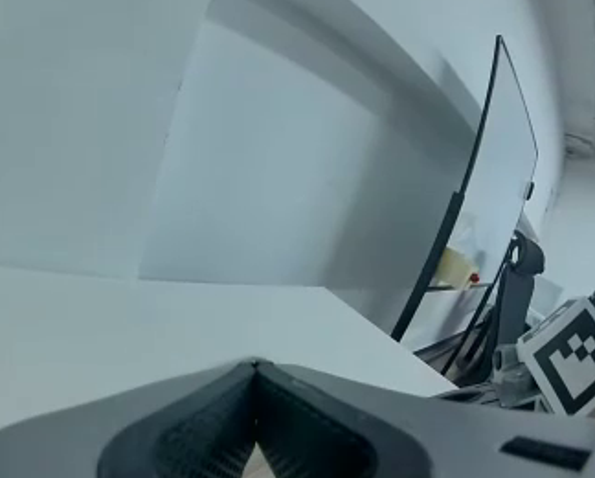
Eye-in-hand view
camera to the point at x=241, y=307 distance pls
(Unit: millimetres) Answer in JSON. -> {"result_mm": 502}
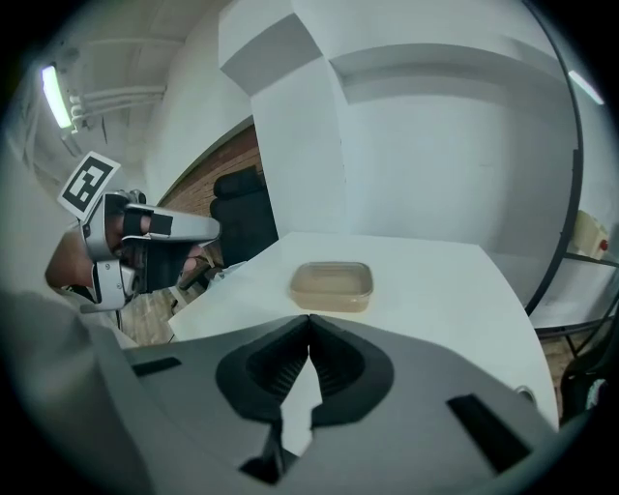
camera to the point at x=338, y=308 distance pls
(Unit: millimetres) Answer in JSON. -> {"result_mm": 257}
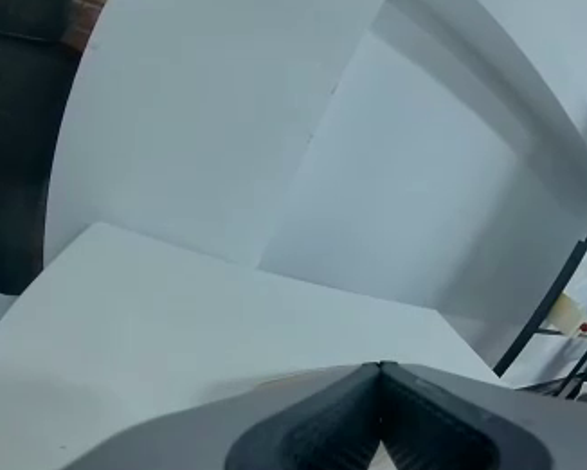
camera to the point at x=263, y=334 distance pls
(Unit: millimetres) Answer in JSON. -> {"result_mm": 365}
